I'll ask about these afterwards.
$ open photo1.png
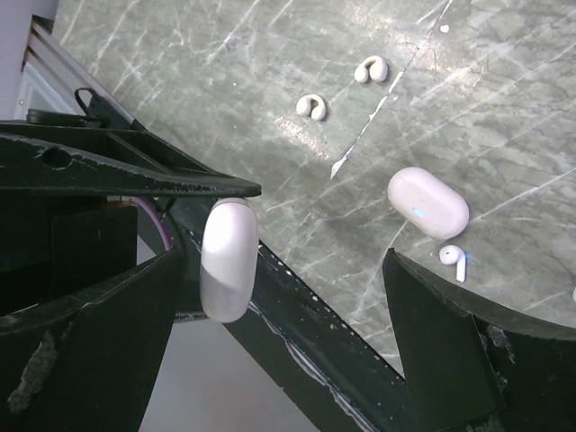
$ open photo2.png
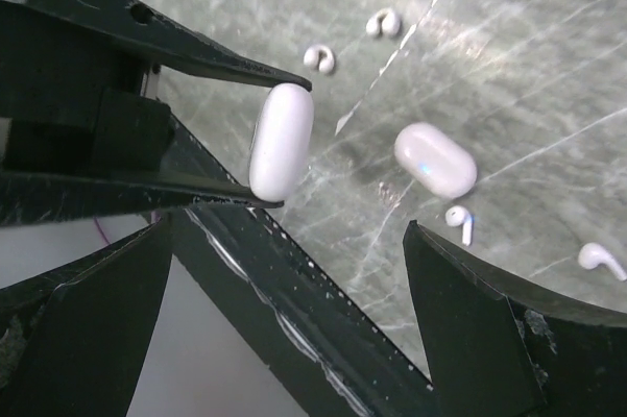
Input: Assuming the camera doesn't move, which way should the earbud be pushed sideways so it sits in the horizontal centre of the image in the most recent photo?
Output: Left.
